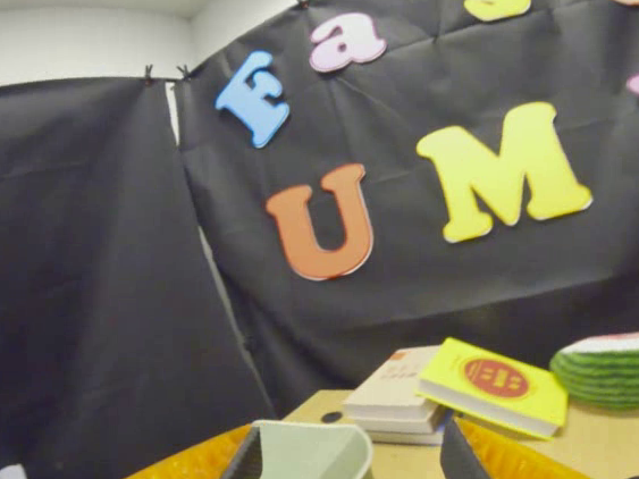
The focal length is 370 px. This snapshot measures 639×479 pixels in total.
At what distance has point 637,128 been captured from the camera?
21.91 inches

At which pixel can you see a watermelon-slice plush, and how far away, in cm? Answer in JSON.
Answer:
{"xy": [632, 368], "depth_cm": 37.5}

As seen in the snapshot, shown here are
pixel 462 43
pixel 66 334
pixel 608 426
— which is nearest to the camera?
pixel 608 426

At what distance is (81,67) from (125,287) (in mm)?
1238

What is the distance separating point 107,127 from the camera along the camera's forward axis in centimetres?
120.4

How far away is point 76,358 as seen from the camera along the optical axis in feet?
2.97

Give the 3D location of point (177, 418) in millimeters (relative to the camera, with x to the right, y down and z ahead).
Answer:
(-469, 631, 997)

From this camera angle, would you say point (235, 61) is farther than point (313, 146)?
Yes

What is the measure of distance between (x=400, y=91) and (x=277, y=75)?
0.47 metres

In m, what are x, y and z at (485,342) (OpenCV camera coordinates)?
(0.394, 0.273, 0.792)

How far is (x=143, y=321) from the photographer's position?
42.14 inches

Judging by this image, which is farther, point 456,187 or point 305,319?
point 305,319

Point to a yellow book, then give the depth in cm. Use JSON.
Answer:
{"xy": [495, 387], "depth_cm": 49.5}

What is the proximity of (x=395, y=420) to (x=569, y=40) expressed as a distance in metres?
1.04

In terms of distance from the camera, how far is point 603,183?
0.62 m

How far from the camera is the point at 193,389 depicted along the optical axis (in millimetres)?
1066

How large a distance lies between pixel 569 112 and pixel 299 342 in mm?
1053

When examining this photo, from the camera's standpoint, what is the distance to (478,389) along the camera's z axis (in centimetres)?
49.0

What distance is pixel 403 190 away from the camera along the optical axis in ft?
3.00
